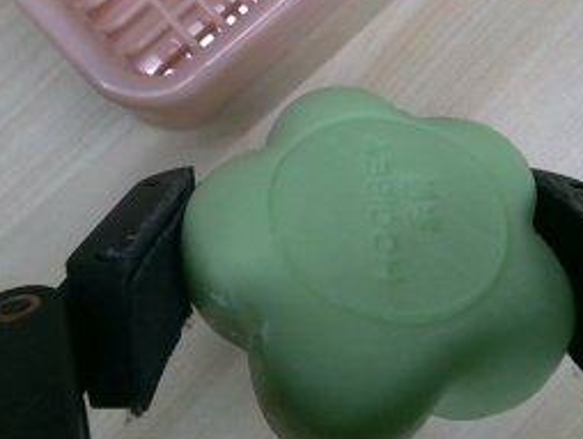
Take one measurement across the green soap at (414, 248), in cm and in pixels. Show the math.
Actual span ≈ 5.8 cm
Opposite edges: (207, 321), (534, 207)
Span in the image = √((534 − 207)² + (321 − 207)²) = 346 px
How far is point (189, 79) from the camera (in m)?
0.129
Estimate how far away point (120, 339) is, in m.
0.068
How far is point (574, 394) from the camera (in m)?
0.163
